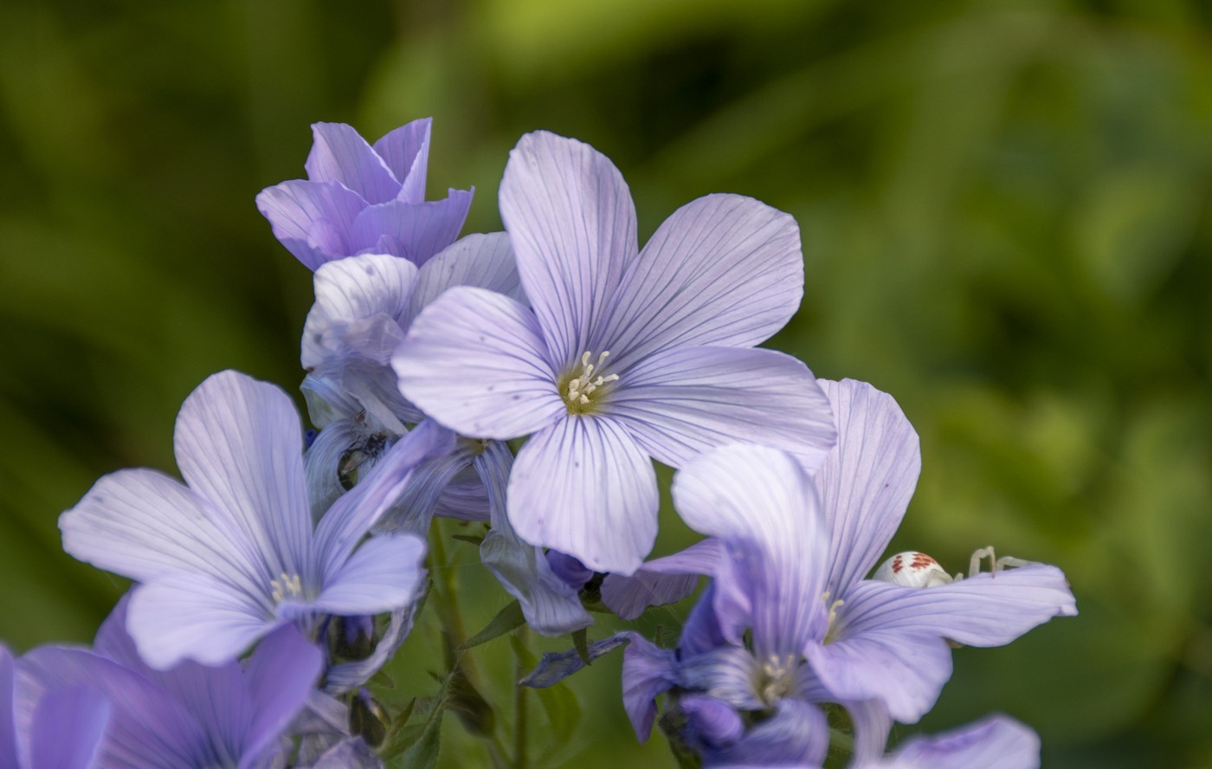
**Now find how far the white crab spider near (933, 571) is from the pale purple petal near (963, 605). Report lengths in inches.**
Approximately 0.4 inches.

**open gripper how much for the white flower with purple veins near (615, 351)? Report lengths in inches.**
About 1.2 inches.

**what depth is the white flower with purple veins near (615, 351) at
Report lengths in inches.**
Somewhere near 6.4 inches.

